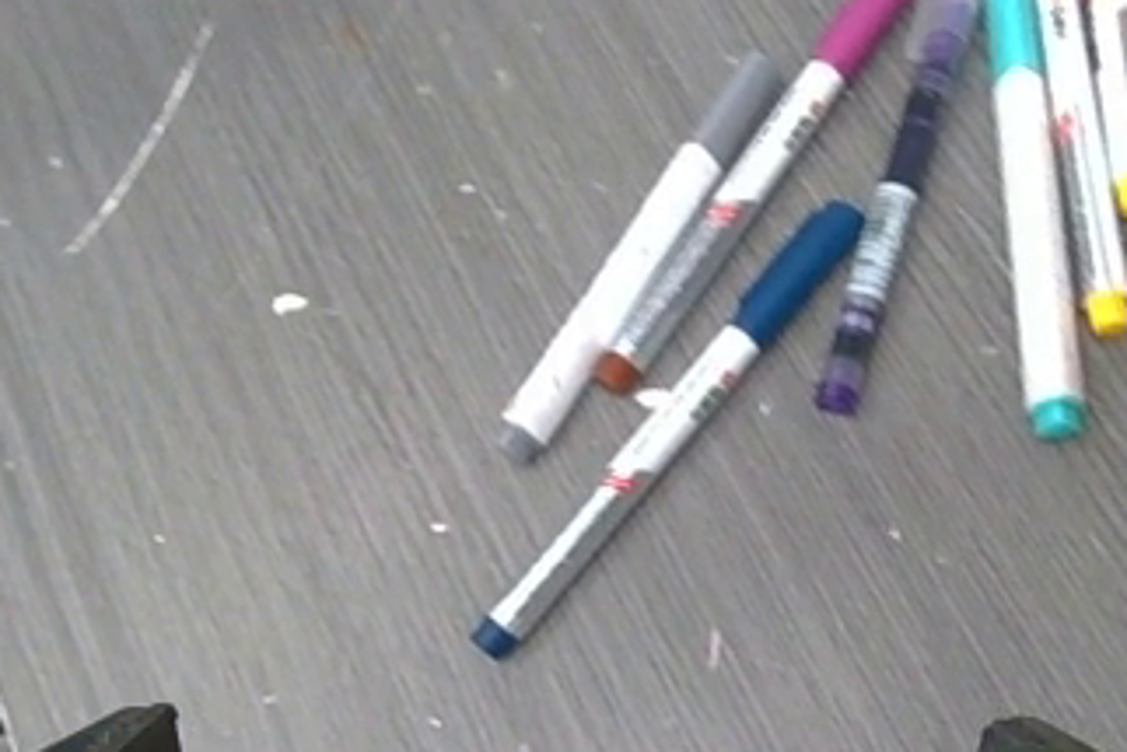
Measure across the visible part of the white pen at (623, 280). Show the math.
Real span ~ 12.3 cm
Edge pixels: (508, 454), (770, 61)
Apparent span = sqrt((770 - 508)**2 + (454 - 61)**2) = 472 px
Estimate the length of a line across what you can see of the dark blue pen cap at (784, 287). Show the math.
Real span ~ 4.1 cm
Edge pixels: (745, 334), (851, 208)
Apparent span = sqrt((851 - 745)**2 + (334 - 208)**2) = 165 px
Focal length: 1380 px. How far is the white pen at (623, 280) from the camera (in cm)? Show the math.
Depth = focal length * real span / apparent span = 1380 * 12.3 / 472 = 36.0 cm
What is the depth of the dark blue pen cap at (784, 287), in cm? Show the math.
Depth = focal length * real span / apparent span = 1380 * 4.1 / 165 = 34.3 cm
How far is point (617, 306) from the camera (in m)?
0.34
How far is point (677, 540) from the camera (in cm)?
33.6
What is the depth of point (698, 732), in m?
0.32
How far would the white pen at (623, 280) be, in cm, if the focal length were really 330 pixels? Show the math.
Depth = focal length * real span / apparent span = 330 * 12.3 / 472 = 8.6 cm
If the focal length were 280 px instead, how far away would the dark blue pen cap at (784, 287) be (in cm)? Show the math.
Depth = focal length * real span / apparent span = 280 * 4.1 / 165 = 7.0 cm
